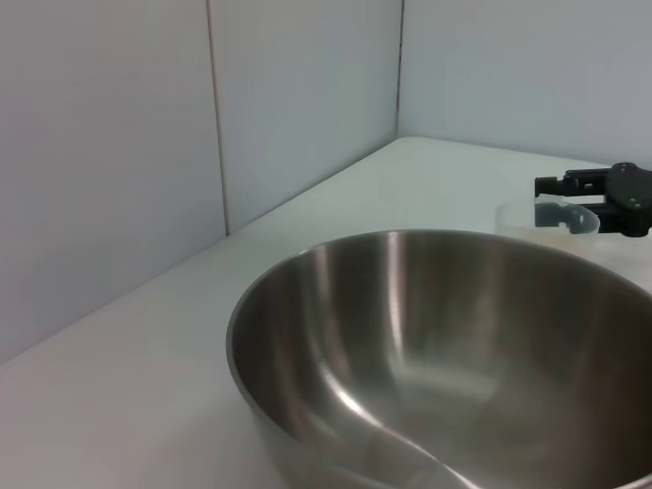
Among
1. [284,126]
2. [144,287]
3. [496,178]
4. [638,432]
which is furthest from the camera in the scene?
[496,178]

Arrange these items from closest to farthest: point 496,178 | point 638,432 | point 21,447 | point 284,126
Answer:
point 638,432 → point 21,447 → point 284,126 → point 496,178

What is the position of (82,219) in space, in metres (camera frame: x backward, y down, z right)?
(-0.451, -0.020, -0.171)

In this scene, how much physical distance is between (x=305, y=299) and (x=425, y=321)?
0.088 m

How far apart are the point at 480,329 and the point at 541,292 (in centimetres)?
4.5

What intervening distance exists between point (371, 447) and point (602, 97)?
58.1 centimetres

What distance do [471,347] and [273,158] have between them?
12.57 inches

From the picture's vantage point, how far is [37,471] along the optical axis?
1.120 ft

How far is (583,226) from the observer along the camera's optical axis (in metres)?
0.463

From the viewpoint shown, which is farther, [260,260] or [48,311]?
[260,260]

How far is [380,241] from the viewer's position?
39.9 cm

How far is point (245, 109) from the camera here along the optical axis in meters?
0.579

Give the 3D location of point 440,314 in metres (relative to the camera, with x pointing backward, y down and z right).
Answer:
(-0.407, 0.044, 0.079)

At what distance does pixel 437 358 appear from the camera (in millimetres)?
406

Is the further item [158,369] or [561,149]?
[561,149]

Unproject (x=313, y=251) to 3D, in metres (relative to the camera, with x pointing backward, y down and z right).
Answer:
(-0.374, 0.002, -0.004)

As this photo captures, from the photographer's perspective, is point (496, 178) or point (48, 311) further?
point (496, 178)

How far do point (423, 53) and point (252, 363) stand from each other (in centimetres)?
63.7

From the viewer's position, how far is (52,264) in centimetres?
43.9

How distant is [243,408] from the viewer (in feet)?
1.260

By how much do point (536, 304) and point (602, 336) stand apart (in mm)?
44

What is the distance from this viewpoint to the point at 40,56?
39.2 centimetres

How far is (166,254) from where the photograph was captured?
1.757ft
